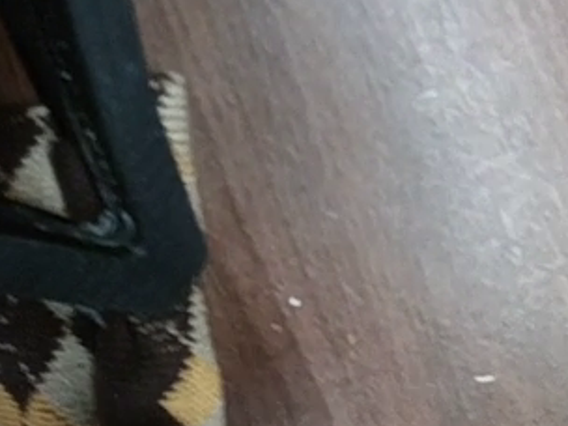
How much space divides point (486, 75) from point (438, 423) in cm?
7.8

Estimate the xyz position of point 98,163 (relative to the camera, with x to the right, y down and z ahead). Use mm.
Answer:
(-29, -7, 96)

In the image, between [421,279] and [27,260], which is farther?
[421,279]

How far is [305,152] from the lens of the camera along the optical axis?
0.121 m

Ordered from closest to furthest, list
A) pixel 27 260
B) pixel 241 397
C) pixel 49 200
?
pixel 27 260
pixel 49 200
pixel 241 397

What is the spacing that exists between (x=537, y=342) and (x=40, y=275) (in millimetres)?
106

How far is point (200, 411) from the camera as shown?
11.2 centimetres

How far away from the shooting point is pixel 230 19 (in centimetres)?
11.5

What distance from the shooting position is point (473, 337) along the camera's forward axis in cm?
13.2

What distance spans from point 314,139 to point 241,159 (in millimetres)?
15

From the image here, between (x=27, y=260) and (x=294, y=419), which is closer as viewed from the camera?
(x=27, y=260)

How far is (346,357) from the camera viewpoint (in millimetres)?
131

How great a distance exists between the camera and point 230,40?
0.116 meters

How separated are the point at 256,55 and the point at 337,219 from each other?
0.117 ft

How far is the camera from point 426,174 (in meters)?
0.124

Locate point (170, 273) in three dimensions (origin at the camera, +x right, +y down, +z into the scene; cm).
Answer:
(-1.9, 1.0, 10.5)

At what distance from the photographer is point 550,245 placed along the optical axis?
13.0 cm

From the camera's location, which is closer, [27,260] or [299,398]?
[27,260]

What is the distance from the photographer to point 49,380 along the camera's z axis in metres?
0.114

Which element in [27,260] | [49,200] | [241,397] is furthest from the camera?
[241,397]

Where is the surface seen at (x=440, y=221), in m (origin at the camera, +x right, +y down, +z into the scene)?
(0.032, 0.002, 0.126)

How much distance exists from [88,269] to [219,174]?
0.037 meters

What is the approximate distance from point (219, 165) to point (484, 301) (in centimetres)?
6.3
